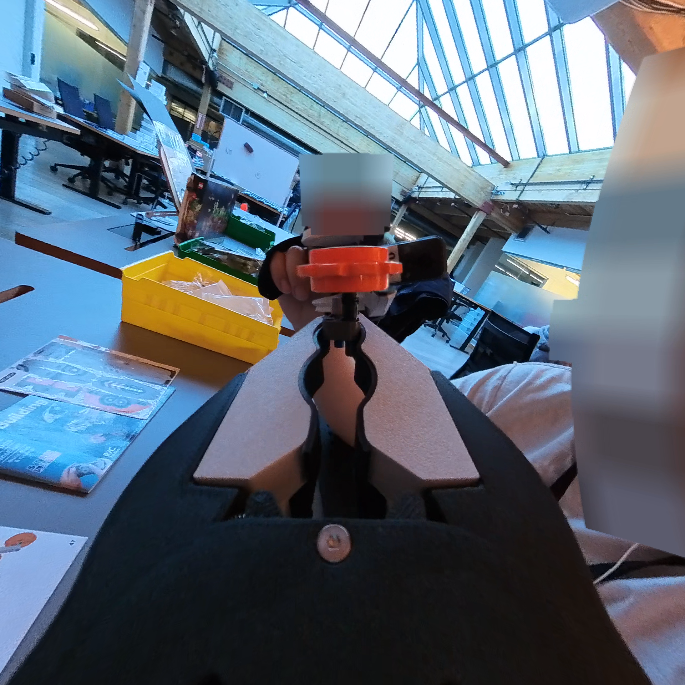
**Question:** Let me know the depth of point (29, 196). (in inches) No need to be exact. Use a full sentence.
**Answer:** From the viewpoint of this photo, point (29, 196) is 106 inches away.

**Question:** distance the orange toothed wheel seen at (348, 268) and the yellow bin seen at (192, 319)
(in inches) No need to be exact. Use a full sentence.
**Answer:** A string stretched from the orange toothed wheel seen at (348, 268) to the yellow bin seen at (192, 319) would measure 20 inches.

**Question:** How far does the camera sit from the orange toothed wheel seen at (348, 268)? (in inches) No need to be exact. Use a full sentence.
**Answer:** The depth of the orange toothed wheel seen at (348, 268) is 4 inches.

**Question:** Judging from the image, how far is point (6, 647) from point (29, 196)? (in inches) No need to be exact. Tell me briefly.
**Answer:** The distance from point (6, 647) to point (29, 196) is 158 inches.

